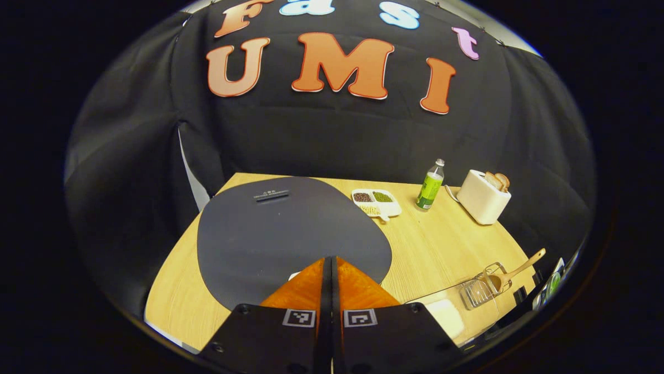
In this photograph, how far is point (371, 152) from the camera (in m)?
0.718

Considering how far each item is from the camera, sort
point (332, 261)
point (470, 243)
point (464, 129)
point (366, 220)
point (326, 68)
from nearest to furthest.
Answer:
point (332, 261), point (366, 220), point (470, 243), point (326, 68), point (464, 129)

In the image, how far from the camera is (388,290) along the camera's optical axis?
0.966ft

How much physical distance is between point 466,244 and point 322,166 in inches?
25.70

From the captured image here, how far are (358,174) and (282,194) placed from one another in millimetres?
571

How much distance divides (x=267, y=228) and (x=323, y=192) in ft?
0.345

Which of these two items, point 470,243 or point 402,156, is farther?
point 402,156

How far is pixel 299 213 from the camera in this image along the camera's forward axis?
0.219 metres

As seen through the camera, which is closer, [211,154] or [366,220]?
[366,220]

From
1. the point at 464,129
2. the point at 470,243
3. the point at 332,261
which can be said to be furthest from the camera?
the point at 464,129

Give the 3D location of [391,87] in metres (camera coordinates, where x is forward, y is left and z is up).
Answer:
(0.550, -0.228, 0.428)

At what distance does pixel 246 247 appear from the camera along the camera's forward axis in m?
0.163

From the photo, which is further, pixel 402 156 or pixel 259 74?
pixel 402 156

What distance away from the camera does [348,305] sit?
0.079 metres

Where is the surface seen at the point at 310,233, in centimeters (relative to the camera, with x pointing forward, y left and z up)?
(19.1, 2.4, -5.9)

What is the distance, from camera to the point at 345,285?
0.103 meters

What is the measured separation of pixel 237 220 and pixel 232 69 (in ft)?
2.331

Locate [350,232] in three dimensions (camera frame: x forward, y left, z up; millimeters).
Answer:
(196, -21, -59)

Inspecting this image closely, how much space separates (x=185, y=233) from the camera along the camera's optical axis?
367mm

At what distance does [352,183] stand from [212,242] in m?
0.617

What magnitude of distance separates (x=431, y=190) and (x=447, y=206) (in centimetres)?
17.4

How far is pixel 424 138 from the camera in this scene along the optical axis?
0.672 meters

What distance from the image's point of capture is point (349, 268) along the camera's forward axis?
129mm
